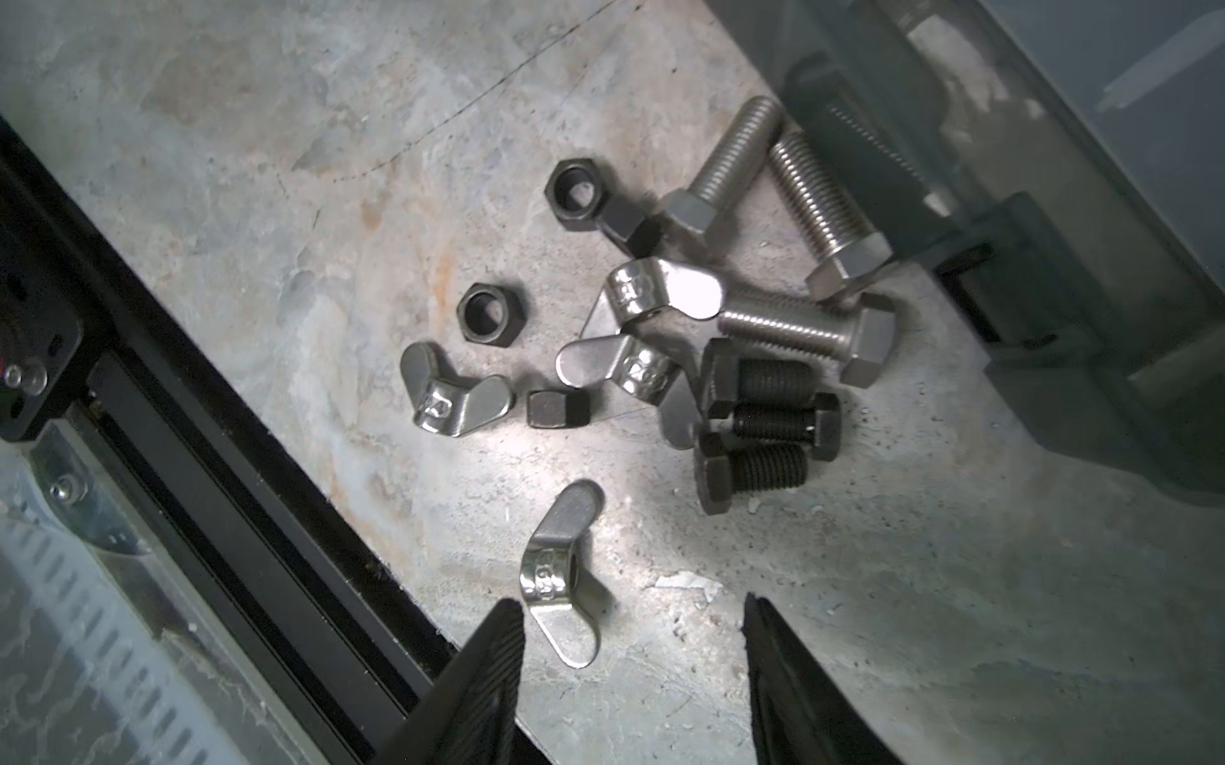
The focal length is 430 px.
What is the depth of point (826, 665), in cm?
14.4
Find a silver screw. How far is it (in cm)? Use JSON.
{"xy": [776, 320], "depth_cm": 13.3}
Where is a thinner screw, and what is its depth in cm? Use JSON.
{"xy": [737, 155], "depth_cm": 13.6}
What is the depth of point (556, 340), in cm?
16.2
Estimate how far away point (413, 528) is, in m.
0.172
